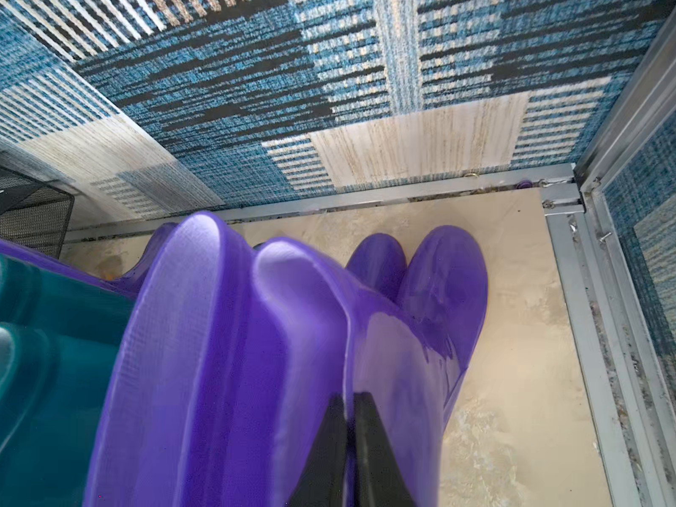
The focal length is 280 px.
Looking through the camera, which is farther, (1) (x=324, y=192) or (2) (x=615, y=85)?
(1) (x=324, y=192)

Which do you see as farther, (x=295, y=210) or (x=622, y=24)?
(x=295, y=210)

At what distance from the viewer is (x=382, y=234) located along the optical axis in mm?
379

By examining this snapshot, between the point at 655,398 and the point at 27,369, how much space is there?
1.637 feet

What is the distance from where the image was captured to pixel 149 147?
417 millimetres

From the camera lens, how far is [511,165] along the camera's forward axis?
0.384 meters

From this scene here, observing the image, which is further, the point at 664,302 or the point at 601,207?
the point at 601,207

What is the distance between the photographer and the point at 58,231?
503mm

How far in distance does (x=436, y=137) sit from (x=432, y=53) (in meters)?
0.104

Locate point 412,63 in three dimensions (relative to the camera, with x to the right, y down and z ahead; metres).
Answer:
(0.075, -0.176, 0.278)

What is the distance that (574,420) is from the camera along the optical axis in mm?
270

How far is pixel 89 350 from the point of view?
0.168 m

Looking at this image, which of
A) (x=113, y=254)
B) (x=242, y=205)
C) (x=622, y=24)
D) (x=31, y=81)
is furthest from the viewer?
(x=113, y=254)

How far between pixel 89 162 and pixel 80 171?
0.039m

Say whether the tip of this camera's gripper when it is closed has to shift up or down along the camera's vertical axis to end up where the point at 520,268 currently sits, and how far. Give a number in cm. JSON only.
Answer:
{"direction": "up", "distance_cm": 3.3}

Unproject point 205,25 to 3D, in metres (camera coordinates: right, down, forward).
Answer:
(-0.121, -0.195, 0.266)

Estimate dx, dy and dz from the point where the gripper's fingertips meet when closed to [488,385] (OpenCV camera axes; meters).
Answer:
(0.158, 0.083, 0.206)

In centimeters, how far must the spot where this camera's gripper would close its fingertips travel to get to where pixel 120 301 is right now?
23.4

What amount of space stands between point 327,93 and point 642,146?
0.348 m

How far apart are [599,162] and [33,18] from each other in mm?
601

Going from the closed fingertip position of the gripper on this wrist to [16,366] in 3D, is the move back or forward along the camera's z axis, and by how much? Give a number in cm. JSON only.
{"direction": "forward", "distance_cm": 4.1}

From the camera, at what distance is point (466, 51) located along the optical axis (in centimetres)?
26.3

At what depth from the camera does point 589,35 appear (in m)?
0.239

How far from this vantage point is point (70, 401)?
0.152 metres

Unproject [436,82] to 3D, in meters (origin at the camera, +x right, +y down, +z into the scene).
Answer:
(0.104, -0.167, 0.293)

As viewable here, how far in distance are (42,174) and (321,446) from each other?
66.3 cm

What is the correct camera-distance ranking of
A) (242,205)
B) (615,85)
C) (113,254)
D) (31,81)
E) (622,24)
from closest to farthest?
(622,24) → (615,85) → (31,81) → (242,205) → (113,254)
